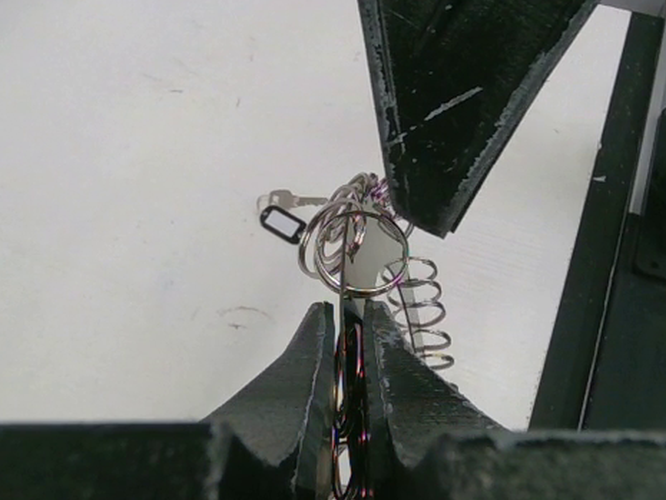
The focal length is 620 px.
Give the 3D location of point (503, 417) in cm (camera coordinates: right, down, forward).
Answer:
(12.4, 12.1, 44.6)

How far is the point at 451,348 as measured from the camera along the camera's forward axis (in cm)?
47.6

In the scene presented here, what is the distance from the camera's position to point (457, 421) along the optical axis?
0.257ft

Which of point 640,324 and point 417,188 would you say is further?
point 640,324

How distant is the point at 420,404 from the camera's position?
0.278 ft

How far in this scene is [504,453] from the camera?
3.2 cm

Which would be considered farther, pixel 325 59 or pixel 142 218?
pixel 325 59

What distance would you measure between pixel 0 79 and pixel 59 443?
2.422 feet

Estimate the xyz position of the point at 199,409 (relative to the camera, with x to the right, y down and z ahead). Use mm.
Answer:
(-97, 117, 464)

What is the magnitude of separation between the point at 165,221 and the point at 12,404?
7.34 inches

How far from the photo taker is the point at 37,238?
0.55 meters

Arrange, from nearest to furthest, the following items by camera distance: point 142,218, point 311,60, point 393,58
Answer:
point 393,58, point 142,218, point 311,60

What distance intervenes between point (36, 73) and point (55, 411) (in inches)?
14.90

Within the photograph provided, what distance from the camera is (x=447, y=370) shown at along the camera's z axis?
46.7 cm

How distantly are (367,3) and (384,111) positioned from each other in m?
0.02

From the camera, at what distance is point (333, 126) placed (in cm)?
60.2

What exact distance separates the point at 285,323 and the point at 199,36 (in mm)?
363

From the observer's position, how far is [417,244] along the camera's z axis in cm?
52.7

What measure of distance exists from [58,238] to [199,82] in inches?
8.41

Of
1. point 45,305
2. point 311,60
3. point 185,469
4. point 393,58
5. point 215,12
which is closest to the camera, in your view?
point 185,469

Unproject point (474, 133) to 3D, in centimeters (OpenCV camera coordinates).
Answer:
(2.8, -2.2, 11.9)

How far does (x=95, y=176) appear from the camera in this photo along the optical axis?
586mm
